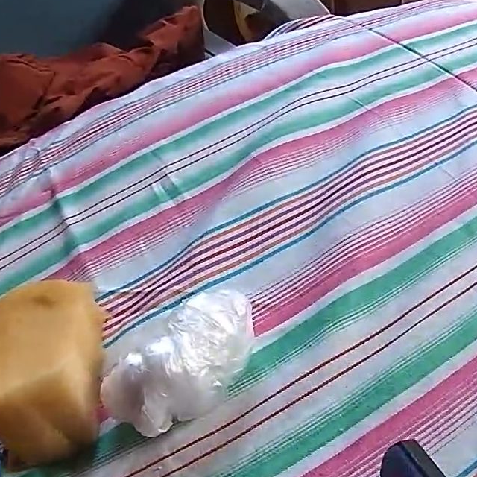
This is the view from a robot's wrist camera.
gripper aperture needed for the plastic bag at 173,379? The width across the plastic bag at 173,379 works out to 3.8 cm.
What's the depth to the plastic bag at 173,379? Seen from the camera, the plastic bag at 173,379 lies at a depth of 18.5 cm.
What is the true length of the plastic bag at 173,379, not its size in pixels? In the real world, the longest dimension of the plastic bag at 173,379 is about 7.4 cm.
